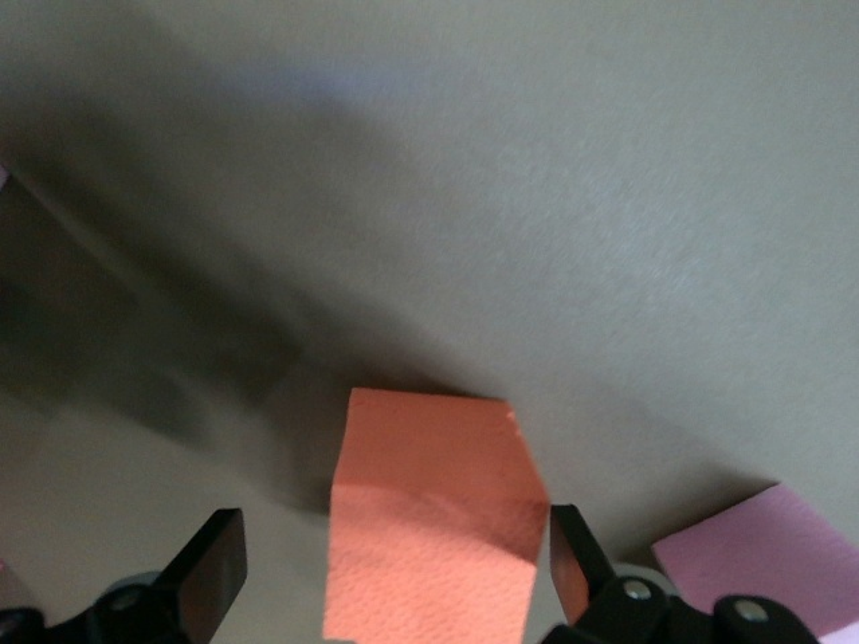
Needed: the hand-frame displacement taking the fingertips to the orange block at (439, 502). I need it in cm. right by 1.2 cm, then up by 1.6 cm, then back by 2.5 cm
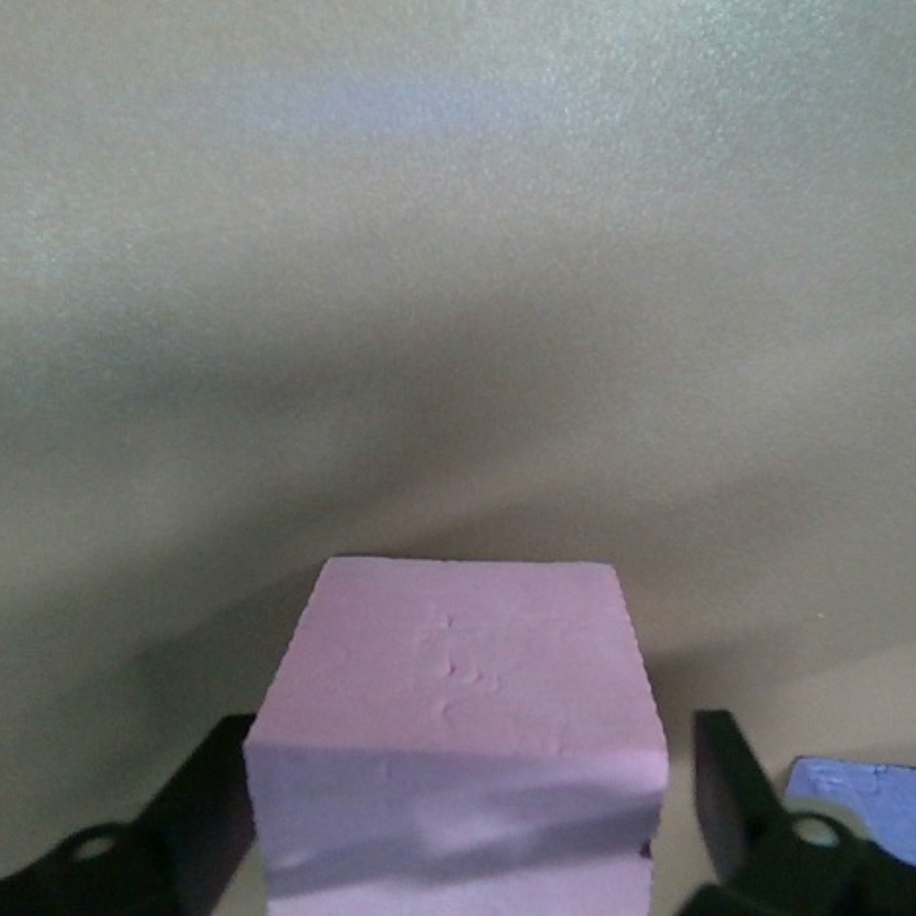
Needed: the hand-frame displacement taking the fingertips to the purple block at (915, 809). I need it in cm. right by 10.1 cm, then down by 2.6 cm, then forward by 0.8 cm
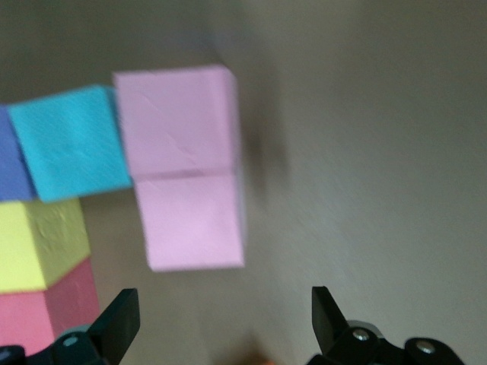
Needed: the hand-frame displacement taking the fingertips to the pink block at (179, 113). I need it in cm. left by 2.6 cm, then up by 9.8 cm, then forward by 1.5 cm
